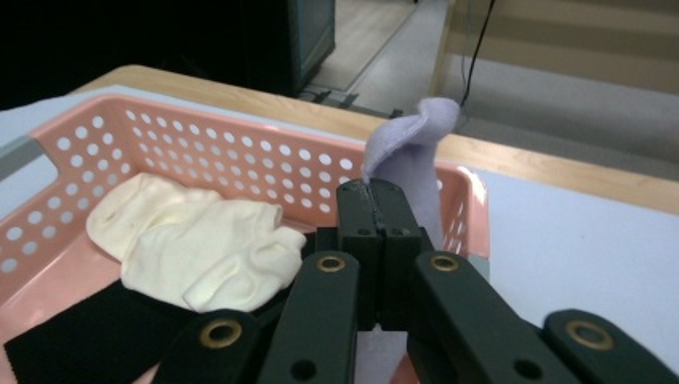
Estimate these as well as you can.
How much depth separates pixel [178, 365] from pixel [444, 223]?
(a) 40mm (b) 85mm (c) 182mm (d) 391mm
=> (c) 182mm
I'm checking: pixel [415, 100] further than 3000mm from the camera?
(a) No (b) Yes
=> (a) No
is the camera less than 800mm away from pixel [460, 74]
(a) Yes (b) No
=> (b) No
Give me the difference in range between pixel [671, 204] and pixel [101, 164], the first being farther.
(a) 33mm (b) 62mm
=> (b) 62mm
How far does the camera sit from pixel [317, 183]?
(a) 1784mm (b) 252mm (c) 483mm (d) 929mm
=> (b) 252mm
Between pixel [178, 365] and pixel [671, 204], how far is it?
(a) 447mm (b) 240mm
=> (a) 447mm
how far pixel [101, 164] from pixel [317, 183]
(a) 37mm (b) 80mm (c) 173mm
=> (c) 173mm
